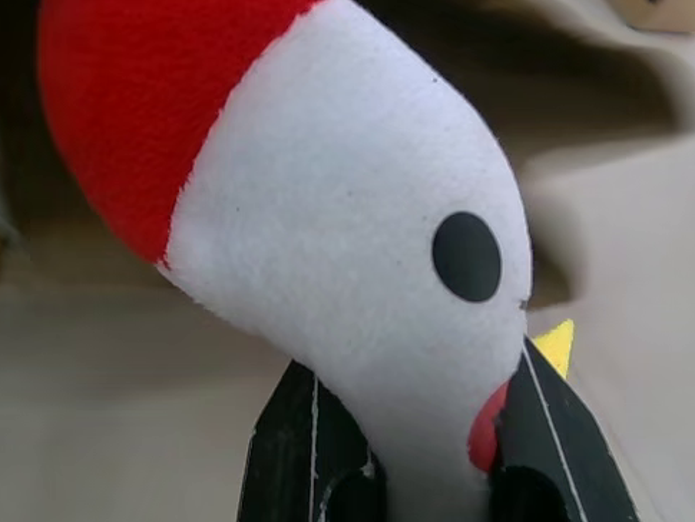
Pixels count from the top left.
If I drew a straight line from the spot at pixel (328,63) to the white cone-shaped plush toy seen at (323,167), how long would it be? Roughly 12 mm in a straight line.
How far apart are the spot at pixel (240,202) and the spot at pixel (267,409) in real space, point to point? Around 24 mm, point to point.
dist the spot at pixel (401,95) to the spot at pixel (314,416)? approx 36 mm
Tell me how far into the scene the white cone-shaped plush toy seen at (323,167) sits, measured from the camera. Roughly 58 mm.
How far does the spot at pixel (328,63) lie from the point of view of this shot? 60 mm from the camera.
